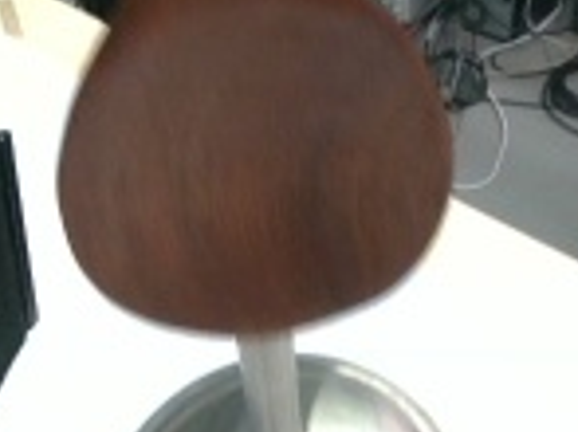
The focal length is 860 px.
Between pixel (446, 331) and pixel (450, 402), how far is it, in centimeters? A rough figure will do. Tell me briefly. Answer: approx 4cm
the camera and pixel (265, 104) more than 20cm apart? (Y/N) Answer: N
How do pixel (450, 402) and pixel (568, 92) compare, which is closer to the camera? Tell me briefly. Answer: That's pixel (450, 402).
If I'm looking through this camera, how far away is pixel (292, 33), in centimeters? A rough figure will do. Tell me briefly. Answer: Around 13cm.
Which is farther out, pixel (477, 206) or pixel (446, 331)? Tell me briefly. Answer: Pixel (477, 206) is the farther one.
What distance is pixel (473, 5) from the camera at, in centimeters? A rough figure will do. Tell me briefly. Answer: It's 171cm away.
